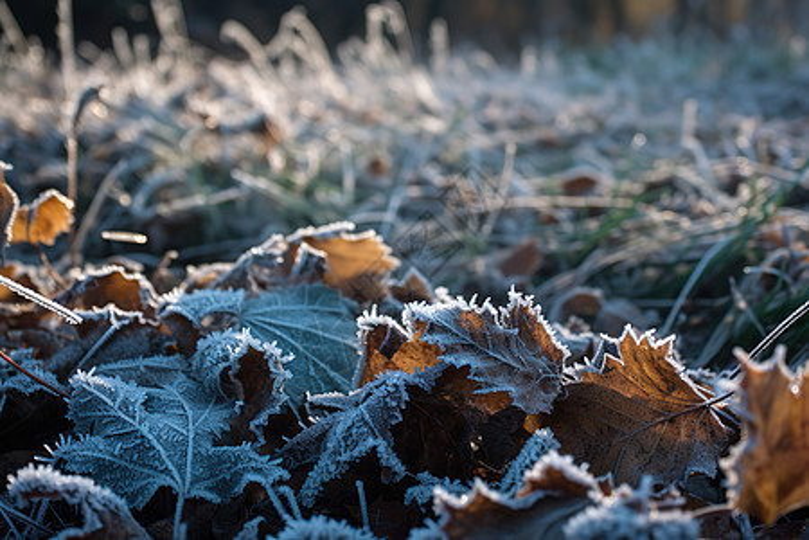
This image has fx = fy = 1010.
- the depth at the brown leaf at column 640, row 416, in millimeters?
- Looks like 401 mm.
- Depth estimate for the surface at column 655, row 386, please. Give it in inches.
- 16 in.
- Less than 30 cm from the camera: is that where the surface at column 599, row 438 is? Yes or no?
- No.
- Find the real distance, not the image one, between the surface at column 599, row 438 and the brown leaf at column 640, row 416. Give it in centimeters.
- roughly 2 cm
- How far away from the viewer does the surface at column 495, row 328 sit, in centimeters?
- About 40 cm from the camera.
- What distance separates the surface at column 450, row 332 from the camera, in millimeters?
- About 402 mm.
